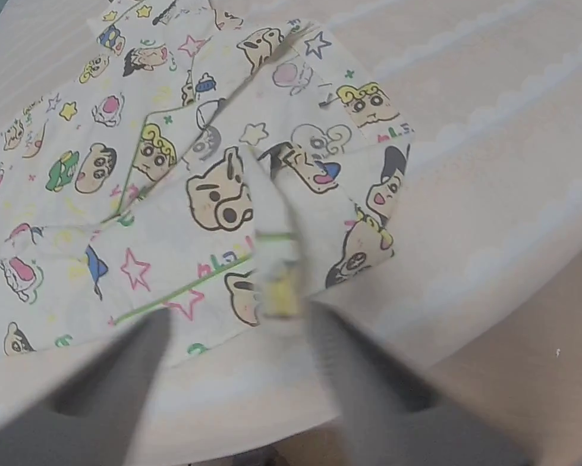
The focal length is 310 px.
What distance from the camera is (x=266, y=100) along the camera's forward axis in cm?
22.5

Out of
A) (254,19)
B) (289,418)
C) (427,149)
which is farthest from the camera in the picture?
(254,19)

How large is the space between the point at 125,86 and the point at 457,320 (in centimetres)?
33.0

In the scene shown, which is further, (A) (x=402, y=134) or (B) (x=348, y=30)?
(B) (x=348, y=30)

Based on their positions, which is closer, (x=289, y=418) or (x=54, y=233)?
(x=289, y=418)

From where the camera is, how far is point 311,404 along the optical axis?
0.552 feet

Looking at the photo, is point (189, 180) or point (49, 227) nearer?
point (189, 180)

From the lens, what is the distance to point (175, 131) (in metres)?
0.229

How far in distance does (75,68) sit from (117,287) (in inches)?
13.73

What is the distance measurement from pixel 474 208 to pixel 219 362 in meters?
0.173

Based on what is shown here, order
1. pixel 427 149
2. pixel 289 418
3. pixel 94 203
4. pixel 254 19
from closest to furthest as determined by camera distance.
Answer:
pixel 289 418 → pixel 427 149 → pixel 94 203 → pixel 254 19

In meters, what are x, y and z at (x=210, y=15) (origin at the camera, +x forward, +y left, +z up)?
(0.245, 0.074, 0.211)

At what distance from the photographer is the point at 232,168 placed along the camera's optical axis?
16.1 centimetres

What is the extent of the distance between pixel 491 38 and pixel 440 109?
96 millimetres

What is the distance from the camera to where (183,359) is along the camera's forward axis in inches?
6.99

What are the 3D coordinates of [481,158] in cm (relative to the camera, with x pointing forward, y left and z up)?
(18.4, -12.5, 4.1)

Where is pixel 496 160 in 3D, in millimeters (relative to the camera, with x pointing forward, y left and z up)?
(181, -134, 39)

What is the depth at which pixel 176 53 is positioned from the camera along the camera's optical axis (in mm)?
243

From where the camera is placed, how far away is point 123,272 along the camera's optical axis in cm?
17.3

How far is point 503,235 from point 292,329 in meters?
0.131

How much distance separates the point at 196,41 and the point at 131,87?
0.264ft

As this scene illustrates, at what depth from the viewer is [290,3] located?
0.264 m

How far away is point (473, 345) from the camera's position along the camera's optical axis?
15.9cm
